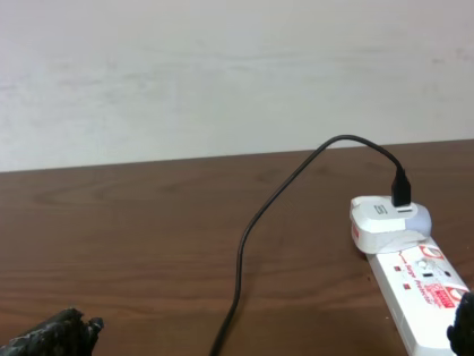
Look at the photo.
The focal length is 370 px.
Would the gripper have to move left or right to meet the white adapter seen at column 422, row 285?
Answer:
Confirmed: right.
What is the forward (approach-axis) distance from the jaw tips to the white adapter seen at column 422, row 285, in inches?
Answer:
Roughly 7.0 inches.
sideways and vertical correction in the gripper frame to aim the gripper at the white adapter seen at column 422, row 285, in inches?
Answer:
It's 5.3 inches to the right and 4.7 inches down in the gripper's frame.
